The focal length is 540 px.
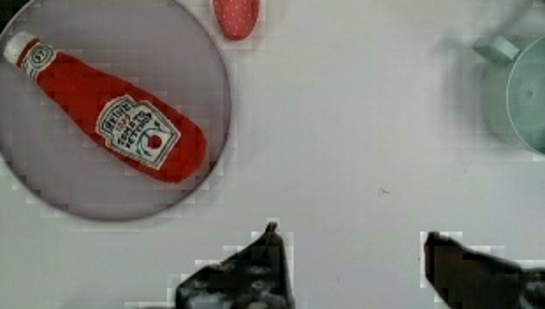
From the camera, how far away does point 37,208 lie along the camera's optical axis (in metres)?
0.548

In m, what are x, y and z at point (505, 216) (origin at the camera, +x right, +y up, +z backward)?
(0.244, -0.066, -0.581)

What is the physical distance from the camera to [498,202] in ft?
1.906

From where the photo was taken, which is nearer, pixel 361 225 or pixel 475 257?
pixel 475 257

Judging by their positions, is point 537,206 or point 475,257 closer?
point 475,257

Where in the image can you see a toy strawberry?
[236,9]

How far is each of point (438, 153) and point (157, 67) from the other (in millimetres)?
306

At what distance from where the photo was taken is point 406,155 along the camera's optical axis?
57.9 centimetres

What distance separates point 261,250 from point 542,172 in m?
0.526

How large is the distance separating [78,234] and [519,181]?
46.3 centimetres

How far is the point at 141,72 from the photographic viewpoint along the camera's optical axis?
53.5 centimetres

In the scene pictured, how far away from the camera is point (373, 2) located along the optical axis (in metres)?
0.576

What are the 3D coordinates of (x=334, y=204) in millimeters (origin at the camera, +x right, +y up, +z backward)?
(65, -52, -567)

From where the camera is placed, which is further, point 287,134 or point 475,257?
point 287,134

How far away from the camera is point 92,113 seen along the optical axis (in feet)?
1.615

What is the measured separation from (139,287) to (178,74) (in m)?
0.221

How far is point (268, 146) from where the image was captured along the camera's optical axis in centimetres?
56.2

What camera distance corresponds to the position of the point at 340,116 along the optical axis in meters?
0.571
